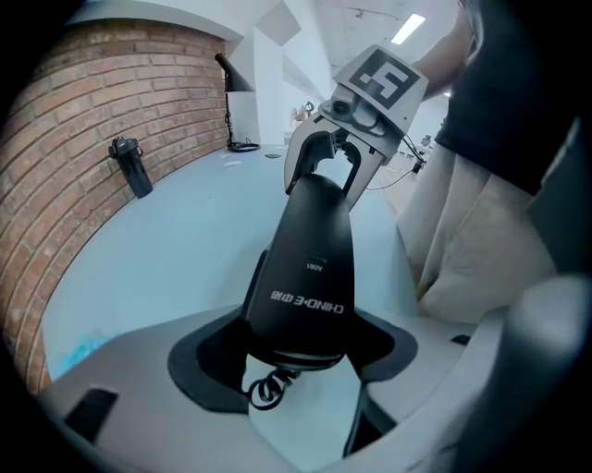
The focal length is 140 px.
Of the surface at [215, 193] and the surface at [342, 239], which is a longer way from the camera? surface at [215, 193]
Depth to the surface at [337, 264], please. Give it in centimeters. 9.6
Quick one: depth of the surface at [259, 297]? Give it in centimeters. 7.7
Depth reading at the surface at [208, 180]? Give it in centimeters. 36.6
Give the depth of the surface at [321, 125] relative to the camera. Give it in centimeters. 14.3
